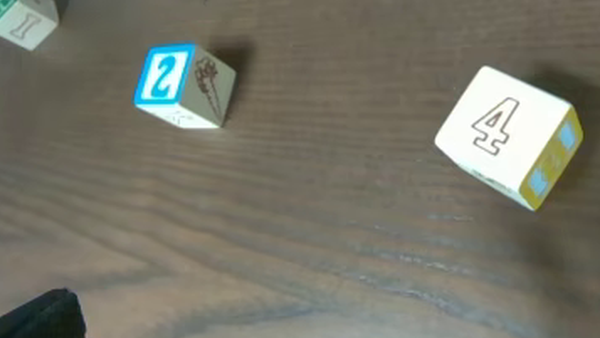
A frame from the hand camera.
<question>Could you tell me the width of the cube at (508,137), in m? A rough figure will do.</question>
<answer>I'd put it at 0.04 meters.</answer>
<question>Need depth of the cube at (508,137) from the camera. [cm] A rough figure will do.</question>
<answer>Maybe 16 centimeters.</answer>
